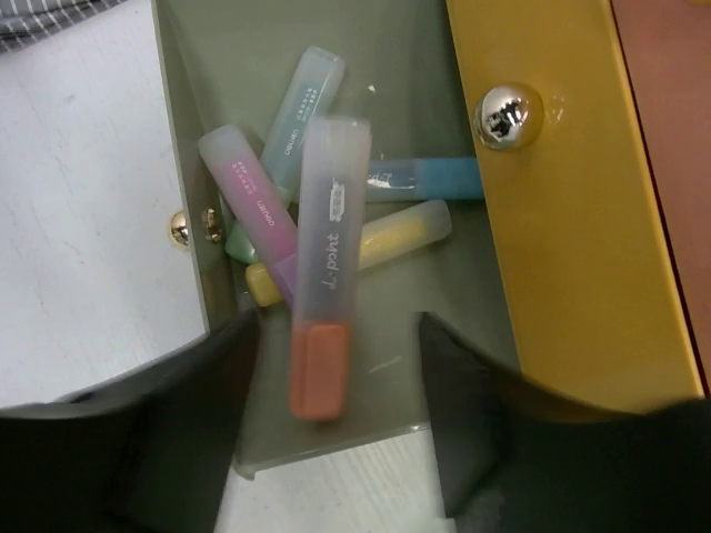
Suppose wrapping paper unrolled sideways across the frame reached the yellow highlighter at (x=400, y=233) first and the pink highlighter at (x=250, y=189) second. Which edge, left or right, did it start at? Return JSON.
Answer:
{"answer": "right"}
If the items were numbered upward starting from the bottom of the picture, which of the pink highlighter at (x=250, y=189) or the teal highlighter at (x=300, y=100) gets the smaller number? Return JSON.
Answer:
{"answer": "the pink highlighter"}
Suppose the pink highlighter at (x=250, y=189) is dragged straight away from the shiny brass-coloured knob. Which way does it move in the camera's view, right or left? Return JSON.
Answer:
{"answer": "left"}
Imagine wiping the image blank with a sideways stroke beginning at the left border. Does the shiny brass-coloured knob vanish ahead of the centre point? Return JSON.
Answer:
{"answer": "no"}
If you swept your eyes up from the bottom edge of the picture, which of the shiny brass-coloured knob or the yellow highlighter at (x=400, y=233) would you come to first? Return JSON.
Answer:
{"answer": "the yellow highlighter"}
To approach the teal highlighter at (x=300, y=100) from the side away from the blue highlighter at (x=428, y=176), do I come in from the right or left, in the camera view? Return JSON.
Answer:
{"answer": "left"}
